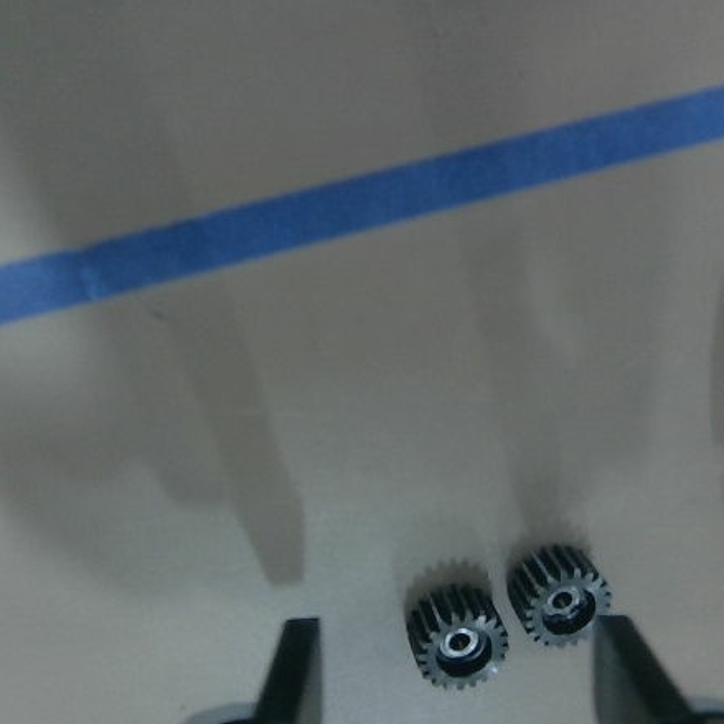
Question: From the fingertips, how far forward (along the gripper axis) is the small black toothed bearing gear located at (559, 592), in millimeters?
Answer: 18 millimeters.

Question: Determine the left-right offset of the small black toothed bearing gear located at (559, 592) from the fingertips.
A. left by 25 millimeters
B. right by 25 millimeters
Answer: B

